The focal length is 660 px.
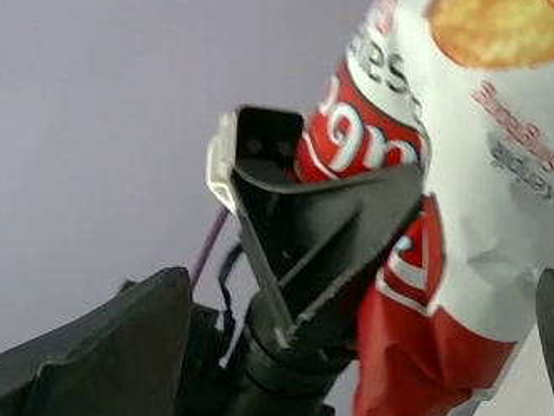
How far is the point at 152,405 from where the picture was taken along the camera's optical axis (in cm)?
12.9

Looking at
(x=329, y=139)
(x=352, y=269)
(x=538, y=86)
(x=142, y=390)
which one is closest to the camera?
(x=142, y=390)

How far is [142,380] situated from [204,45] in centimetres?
56.0

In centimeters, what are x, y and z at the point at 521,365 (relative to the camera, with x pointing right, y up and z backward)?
(24.7, -16.0, -63.6)

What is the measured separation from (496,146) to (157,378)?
0.097 m

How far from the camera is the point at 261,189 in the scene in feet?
0.992

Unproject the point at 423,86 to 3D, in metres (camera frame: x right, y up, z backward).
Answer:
(0.040, 0.034, -0.177)

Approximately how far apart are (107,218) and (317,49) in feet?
0.875

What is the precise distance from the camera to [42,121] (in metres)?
0.656

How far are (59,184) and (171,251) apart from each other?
12.4 centimetres

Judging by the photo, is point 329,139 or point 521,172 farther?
point 329,139

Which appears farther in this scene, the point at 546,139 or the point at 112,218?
the point at 112,218

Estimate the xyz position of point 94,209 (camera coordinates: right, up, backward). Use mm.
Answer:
(-176, -2, -671)

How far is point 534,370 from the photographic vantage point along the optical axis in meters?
0.612

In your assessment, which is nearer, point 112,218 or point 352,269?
point 352,269

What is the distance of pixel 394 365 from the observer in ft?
0.647

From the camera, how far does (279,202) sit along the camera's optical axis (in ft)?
0.947

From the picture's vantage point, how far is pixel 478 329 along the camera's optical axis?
18.0cm

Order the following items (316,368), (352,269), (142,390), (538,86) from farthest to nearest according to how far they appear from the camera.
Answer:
(316,368), (352,269), (538,86), (142,390)

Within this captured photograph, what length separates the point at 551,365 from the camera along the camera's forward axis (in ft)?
0.441

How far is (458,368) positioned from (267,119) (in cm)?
19.9

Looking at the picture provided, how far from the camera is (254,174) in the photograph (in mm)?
306

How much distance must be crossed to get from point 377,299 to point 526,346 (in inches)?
19.79
